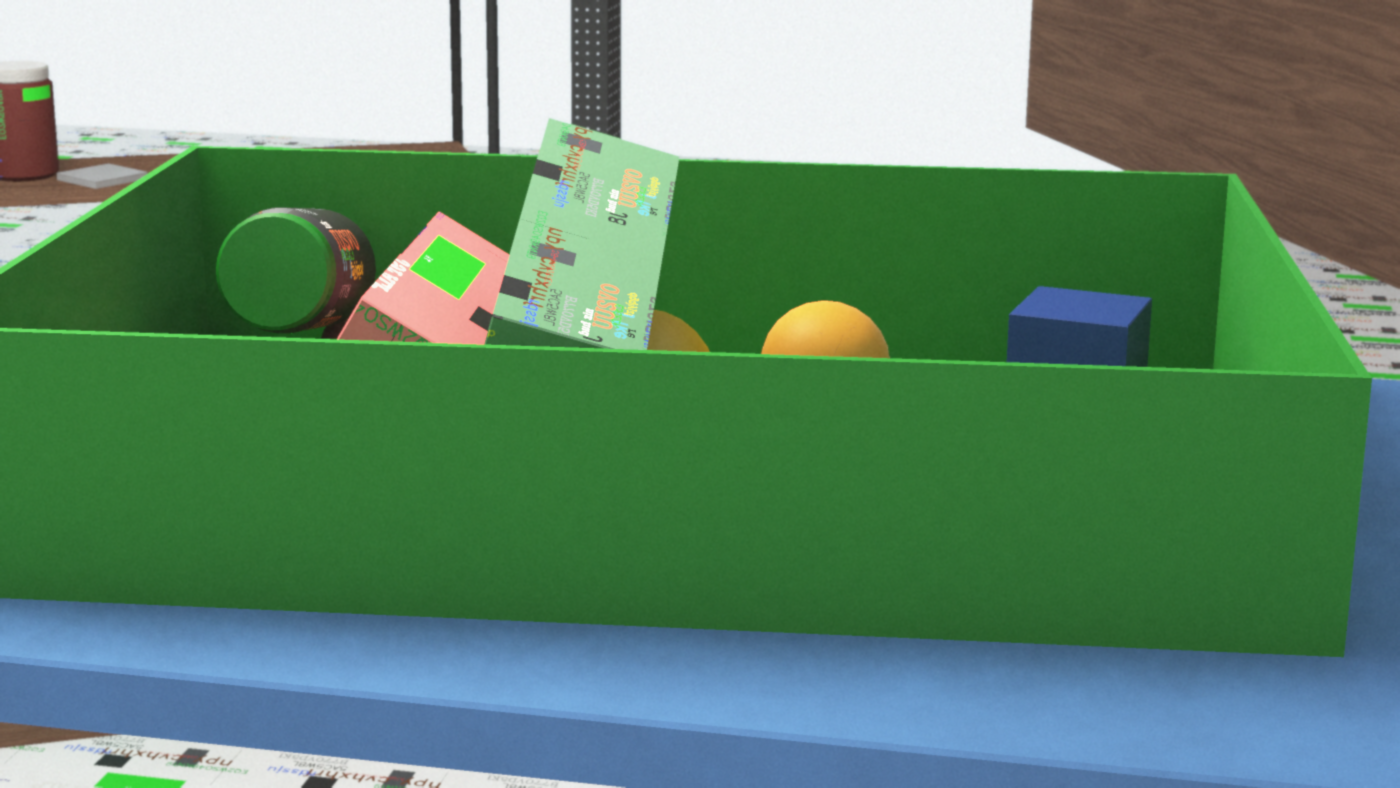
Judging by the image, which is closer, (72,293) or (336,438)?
(336,438)

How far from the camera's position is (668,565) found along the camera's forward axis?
955 millimetres

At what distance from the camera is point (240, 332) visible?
1.361m

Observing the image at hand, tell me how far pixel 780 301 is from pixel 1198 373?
445 mm

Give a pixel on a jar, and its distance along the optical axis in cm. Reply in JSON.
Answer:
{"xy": [295, 269], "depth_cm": 120.5}

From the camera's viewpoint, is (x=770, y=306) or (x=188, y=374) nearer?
(x=188, y=374)

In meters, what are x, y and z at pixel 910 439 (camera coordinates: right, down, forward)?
(0.086, 0.018, 0.930)

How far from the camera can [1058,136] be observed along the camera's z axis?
6.103m

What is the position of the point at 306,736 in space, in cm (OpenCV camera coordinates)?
(-15.6, 13.6, 90.9)

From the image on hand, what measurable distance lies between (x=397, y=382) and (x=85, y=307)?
0.284 m

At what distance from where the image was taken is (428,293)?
1147 mm

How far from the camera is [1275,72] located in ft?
16.491

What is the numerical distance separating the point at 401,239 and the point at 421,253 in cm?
14.6

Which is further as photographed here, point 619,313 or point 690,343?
point 690,343

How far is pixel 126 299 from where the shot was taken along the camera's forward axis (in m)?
1.215

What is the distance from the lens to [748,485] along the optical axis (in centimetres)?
94.2

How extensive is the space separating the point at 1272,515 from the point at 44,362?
509mm

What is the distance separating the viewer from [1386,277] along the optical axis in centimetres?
467.4
